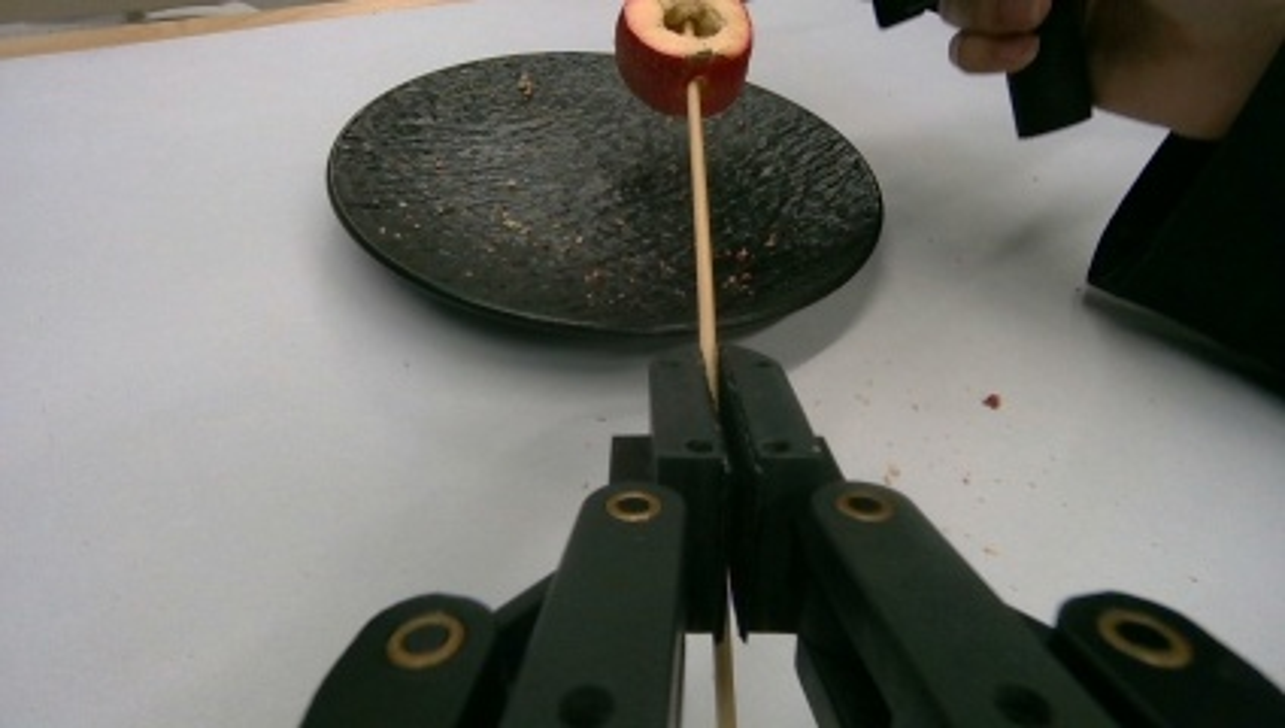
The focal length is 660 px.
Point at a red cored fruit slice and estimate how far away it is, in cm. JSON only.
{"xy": [683, 37], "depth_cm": 17.3}
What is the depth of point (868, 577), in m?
0.059
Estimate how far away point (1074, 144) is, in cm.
36.2
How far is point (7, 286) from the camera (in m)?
0.207
